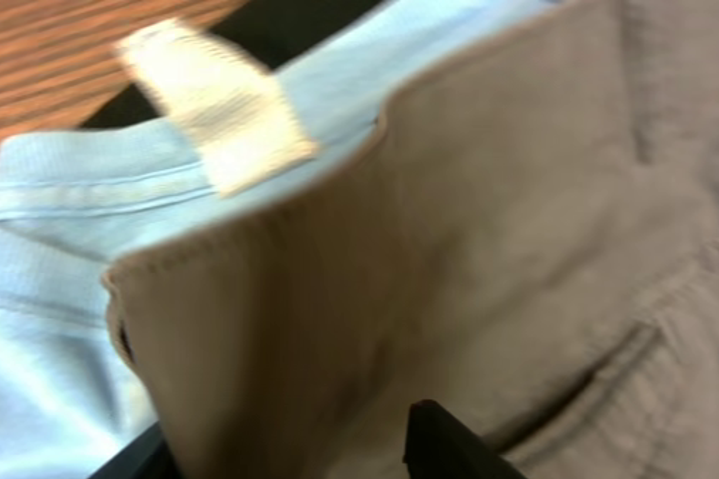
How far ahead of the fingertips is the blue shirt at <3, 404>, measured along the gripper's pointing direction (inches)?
approximately 0.5 inches
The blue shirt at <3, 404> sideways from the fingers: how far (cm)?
left: 7.4 centimetres
